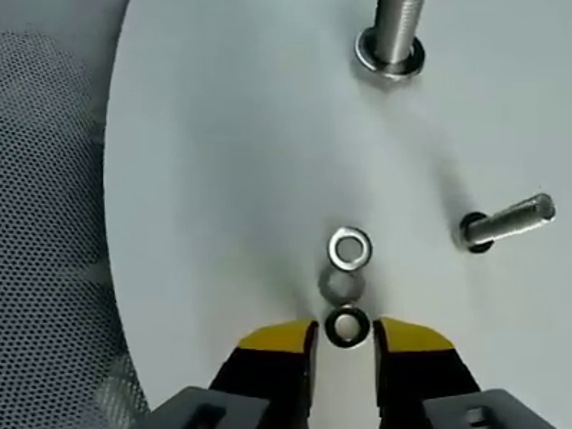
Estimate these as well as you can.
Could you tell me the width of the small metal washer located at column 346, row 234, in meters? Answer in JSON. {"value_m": 0.019}
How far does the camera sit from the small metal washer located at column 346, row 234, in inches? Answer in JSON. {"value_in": 5.2}
